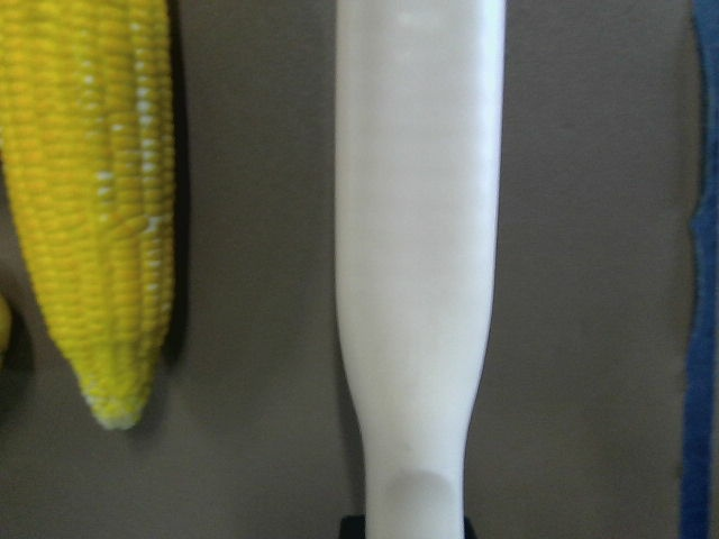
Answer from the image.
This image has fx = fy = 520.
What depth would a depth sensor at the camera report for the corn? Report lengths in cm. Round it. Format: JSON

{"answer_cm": 13}

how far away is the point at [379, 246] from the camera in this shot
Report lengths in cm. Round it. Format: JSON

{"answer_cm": 11}

